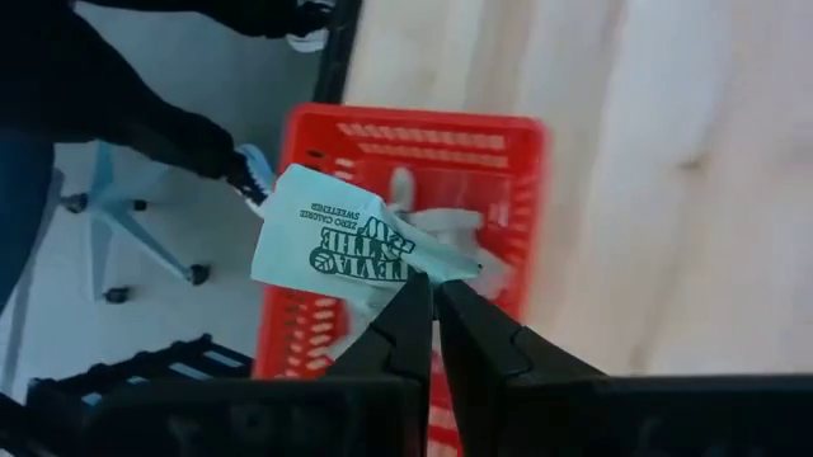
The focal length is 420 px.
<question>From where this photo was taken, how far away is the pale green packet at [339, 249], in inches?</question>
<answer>About 4.4 inches</answer>
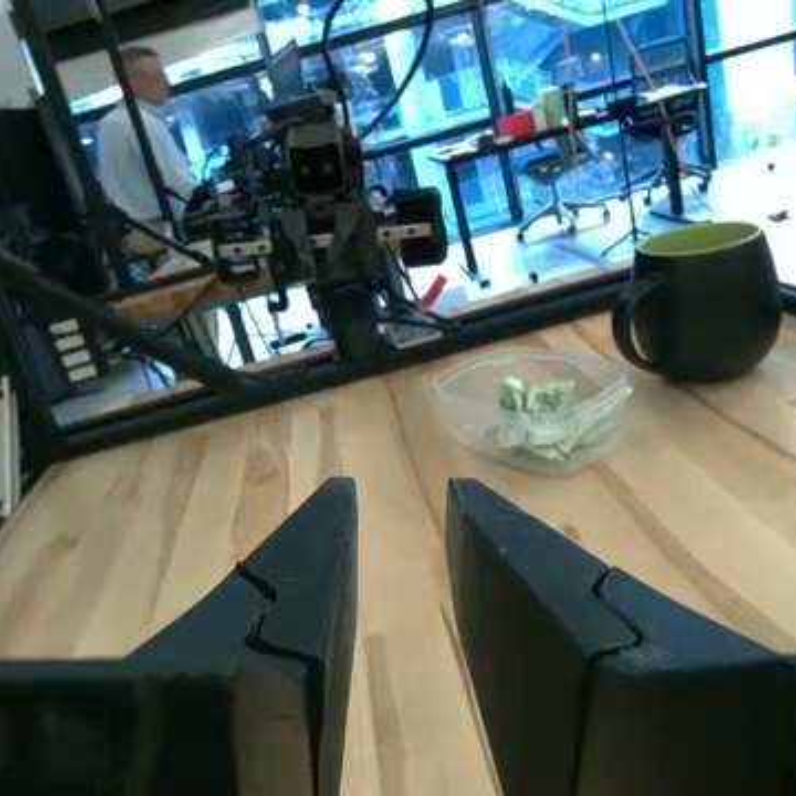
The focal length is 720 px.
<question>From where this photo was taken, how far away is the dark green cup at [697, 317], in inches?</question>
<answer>About 19.9 inches</answer>
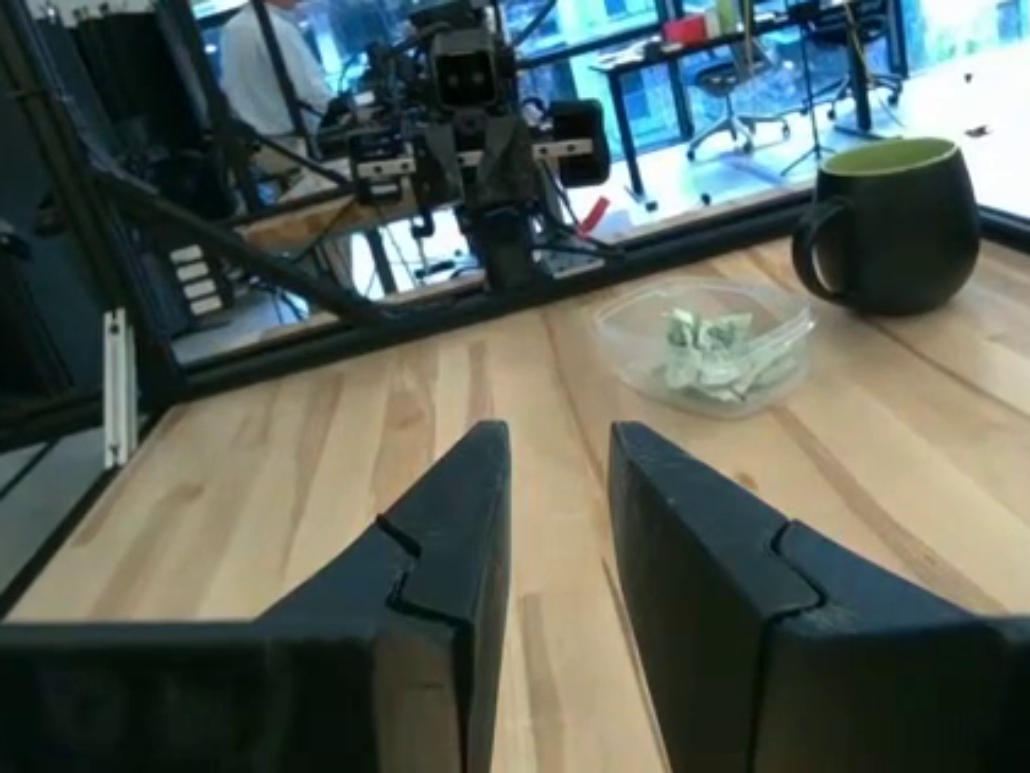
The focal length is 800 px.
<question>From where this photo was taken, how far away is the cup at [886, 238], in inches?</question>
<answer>About 19.9 inches</answer>
